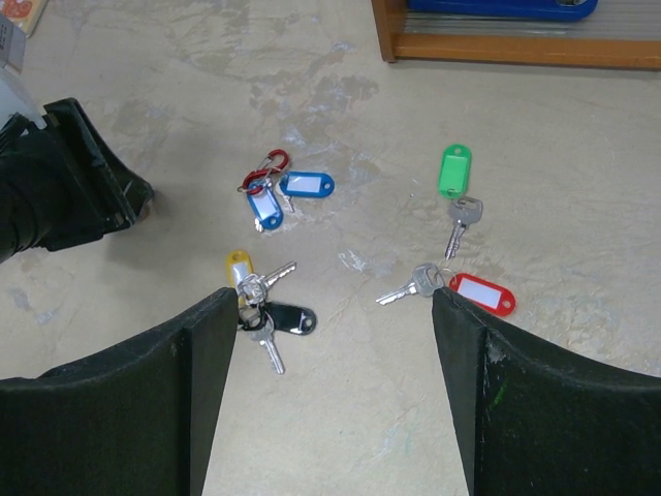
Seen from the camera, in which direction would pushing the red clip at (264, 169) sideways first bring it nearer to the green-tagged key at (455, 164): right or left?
right
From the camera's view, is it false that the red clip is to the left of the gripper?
no
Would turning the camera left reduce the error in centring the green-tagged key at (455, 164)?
no
